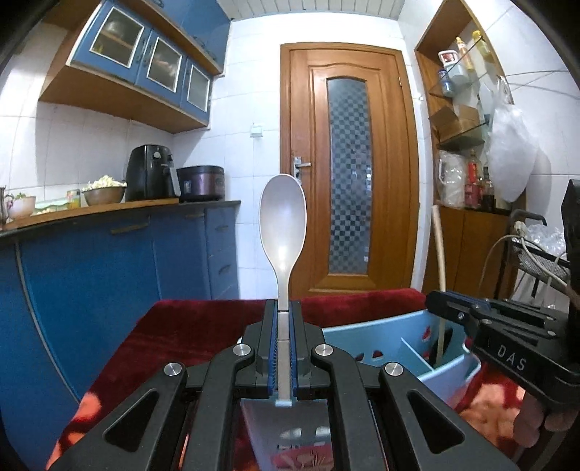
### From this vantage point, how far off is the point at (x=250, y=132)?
1.277 m.

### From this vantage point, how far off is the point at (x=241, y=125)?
1.274 m.

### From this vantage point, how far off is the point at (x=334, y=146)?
1.231 m.

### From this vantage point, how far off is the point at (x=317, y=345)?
0.082 m.

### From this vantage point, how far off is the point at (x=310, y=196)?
1.311 m.

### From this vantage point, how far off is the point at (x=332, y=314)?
0.373 m.

